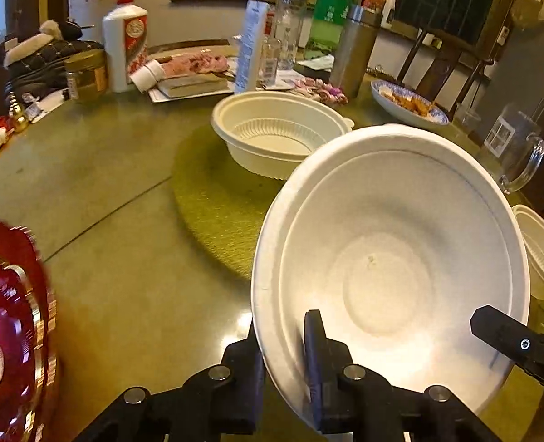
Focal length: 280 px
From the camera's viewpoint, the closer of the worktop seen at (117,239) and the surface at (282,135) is the worktop seen at (117,239).
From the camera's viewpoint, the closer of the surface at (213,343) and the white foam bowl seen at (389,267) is the white foam bowl seen at (389,267).
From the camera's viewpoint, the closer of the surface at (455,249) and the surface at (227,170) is the surface at (455,249).
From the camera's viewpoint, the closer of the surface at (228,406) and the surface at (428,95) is the surface at (228,406).
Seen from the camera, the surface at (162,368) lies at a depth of 17.3 cm.
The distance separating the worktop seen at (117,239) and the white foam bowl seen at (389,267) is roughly 23.5 cm.
